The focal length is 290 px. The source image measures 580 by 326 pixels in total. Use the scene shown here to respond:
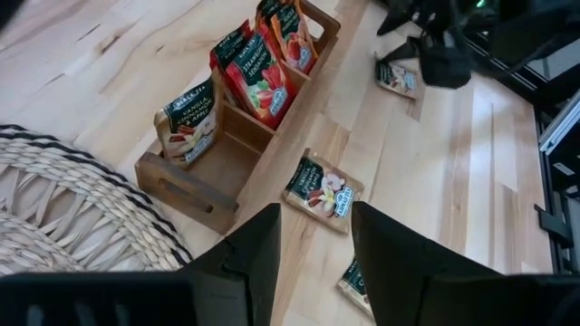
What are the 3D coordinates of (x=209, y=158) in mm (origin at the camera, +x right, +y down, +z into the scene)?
(-72, -7, 258)

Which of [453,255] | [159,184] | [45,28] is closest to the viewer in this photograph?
[453,255]

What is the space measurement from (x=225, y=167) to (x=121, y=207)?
0.281 feet

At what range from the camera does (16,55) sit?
24.2 cm

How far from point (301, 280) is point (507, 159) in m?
0.39

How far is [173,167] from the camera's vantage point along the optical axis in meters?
0.19

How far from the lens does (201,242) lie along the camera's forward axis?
236 mm

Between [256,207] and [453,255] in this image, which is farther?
[256,207]

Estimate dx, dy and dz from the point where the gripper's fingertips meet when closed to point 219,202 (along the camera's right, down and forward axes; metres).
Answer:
(-0.056, 0.004, 0.079)

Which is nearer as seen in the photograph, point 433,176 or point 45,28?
point 45,28

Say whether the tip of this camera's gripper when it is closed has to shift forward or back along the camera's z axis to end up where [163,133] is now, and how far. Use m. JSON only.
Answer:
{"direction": "forward", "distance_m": 0.082}

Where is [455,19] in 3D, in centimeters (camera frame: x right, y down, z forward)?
(17.7, -15.8, 31.4)

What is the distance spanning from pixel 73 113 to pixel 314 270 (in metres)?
0.24

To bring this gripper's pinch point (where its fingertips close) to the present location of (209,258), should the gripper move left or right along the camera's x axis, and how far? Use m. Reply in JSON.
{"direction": "left", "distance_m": 0.028}

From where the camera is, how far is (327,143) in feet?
1.07

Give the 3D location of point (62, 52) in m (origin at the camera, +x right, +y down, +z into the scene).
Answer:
(-0.203, -0.101, 0.258)

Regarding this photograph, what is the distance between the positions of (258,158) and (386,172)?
155 millimetres

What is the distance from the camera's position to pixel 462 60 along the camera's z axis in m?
0.32

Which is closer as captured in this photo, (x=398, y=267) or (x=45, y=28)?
(x=398, y=267)

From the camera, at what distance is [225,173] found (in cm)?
25.8

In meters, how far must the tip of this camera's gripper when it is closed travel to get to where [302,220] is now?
0.17

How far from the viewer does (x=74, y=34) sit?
26.8 cm

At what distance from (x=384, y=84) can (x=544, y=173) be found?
30.8cm

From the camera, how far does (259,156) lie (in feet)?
0.91

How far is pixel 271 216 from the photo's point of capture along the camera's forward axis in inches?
3.56

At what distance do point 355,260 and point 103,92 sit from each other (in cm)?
27.3

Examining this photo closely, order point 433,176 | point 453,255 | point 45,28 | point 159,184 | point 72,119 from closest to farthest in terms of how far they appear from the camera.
point 453,255, point 159,184, point 72,119, point 45,28, point 433,176
